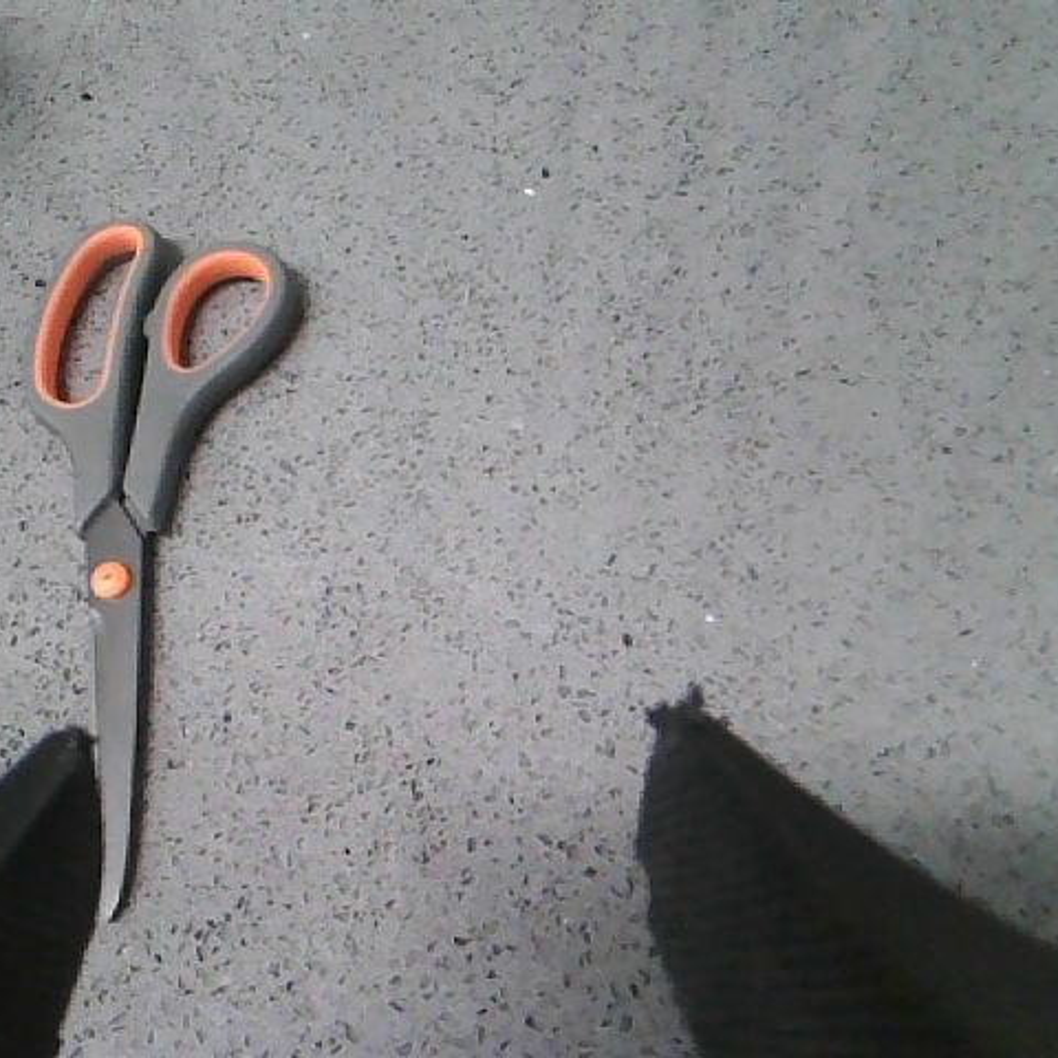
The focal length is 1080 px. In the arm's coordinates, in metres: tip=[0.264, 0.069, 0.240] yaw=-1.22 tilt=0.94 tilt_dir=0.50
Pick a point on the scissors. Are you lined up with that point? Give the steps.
Scissors: at (128, 435)
Spot straight below the gripper: (516, 980)
Error right in the picture ≈ -0.090 m
Error up in the picture ≈ 0.142 m
Picture right, in the arm's axes = (cos(yaw), sin(yaw)) = (cos(-1.22), sin(-1.22)) = (0.344, -0.939)
Picture up, in the arm's axes = (-sin(yaw), cos(yaw)) = (0.939, 0.344)
Move = error right × picture right + error up × picture up = -0.090 × (0.344, -0.939) + 0.142 × (0.939, 0.344) = (0.102, 0.133) m
Target = tip + move = (0.264, 0.069) + (0.102, 0.133) = (0.366, 0.202) m
Distance to move = √(0.102² + 0.133²) = 0.168 m
Lined up (within 0.02 m)? 0.168 ≥ 0.02, so no
